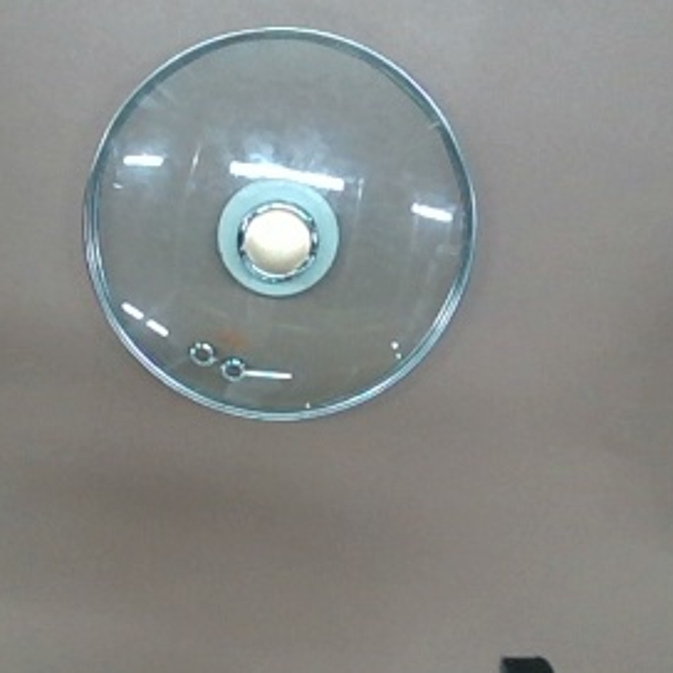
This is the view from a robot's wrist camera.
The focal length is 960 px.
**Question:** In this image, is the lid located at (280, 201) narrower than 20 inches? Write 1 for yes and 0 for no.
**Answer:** 1

